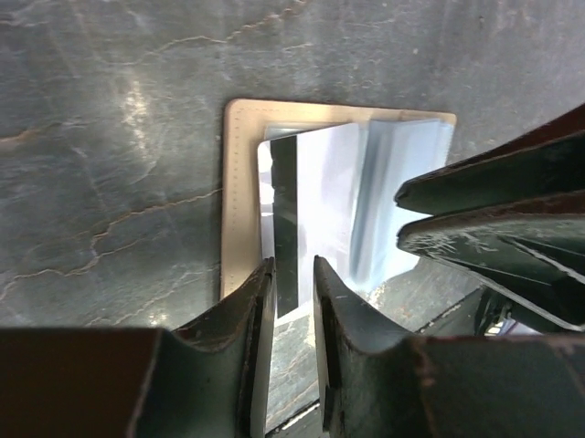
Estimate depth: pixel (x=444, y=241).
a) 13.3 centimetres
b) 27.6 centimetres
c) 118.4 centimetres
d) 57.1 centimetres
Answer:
a
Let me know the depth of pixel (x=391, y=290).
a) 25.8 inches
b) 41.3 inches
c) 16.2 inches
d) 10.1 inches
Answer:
d
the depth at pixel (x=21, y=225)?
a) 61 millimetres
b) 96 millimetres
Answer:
b
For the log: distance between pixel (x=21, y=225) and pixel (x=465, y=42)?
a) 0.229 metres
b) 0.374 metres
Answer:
a
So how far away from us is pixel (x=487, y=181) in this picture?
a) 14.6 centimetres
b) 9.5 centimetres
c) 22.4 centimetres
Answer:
a
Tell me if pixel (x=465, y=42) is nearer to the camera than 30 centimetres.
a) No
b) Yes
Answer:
b
